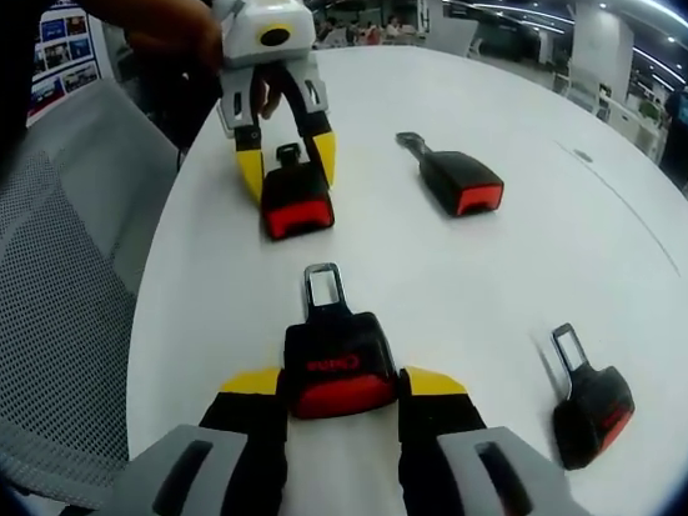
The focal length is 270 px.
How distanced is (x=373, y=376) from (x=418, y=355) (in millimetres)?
48

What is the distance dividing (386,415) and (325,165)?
21.5cm

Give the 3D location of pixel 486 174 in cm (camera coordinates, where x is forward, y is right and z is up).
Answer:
(21.2, 13.2, 7.7)

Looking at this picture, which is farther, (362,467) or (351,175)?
(351,175)

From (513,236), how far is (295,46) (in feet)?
0.823

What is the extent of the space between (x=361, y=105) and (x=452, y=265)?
404 mm

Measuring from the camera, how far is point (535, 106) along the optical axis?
51.6 cm

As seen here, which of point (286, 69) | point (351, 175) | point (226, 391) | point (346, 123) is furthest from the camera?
point (346, 123)

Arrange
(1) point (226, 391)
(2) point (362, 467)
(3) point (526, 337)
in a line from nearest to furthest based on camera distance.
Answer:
(1) point (226, 391) → (2) point (362, 467) → (3) point (526, 337)

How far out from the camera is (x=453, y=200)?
209mm

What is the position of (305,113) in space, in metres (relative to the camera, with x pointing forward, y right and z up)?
(0.223, -0.035, 0.138)

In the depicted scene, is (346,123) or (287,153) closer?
(287,153)

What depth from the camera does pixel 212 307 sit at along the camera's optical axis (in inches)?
6.92

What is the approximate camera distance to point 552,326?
0.464 feet

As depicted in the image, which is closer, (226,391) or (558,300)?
(226,391)

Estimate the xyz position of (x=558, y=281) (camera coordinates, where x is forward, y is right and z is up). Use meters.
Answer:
(0.165, 0.177, -0.019)

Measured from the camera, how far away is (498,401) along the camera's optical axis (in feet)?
0.385

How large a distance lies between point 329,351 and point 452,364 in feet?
0.248

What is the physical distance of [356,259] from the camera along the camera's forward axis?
0.197 metres

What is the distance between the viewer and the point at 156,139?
31.4 cm

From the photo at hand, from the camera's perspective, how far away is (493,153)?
30.6cm

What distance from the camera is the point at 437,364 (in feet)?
0.457

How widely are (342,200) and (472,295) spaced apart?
0.144m
